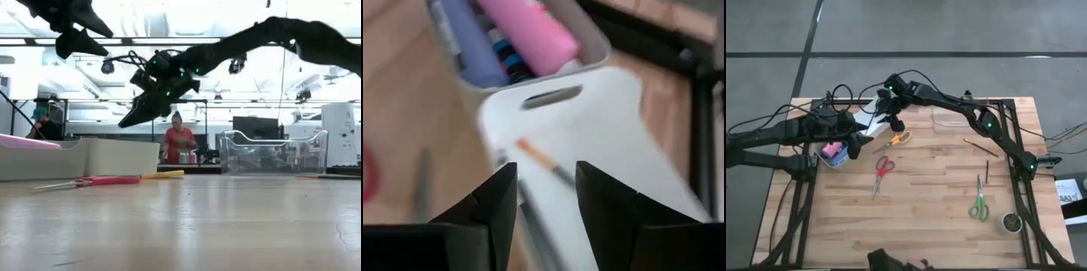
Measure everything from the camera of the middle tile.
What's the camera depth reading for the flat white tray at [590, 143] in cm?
26.0
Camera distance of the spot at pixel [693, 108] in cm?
32.2
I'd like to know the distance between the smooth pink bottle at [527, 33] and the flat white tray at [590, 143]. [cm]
12.7
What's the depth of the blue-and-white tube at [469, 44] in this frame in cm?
23.4
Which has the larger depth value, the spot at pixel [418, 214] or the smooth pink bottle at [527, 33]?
smooth pink bottle at [527, 33]
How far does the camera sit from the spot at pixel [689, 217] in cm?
6.5
